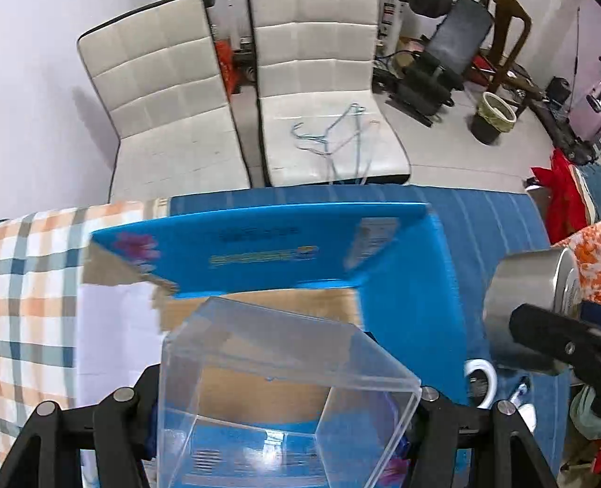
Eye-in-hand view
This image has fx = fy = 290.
camera depth of the point at x=470, y=304 (m): 0.33
which nearer the point at x=405, y=36 or the point at x=143, y=247: point at x=143, y=247
d(the point at x=457, y=186, the point at x=477, y=87) (m): 1.25
depth to the point at x=444, y=81 (m): 1.26
depth of the point at x=457, y=186 (m): 1.33
dist the point at x=143, y=247 to the point at x=444, y=81 (m): 1.66
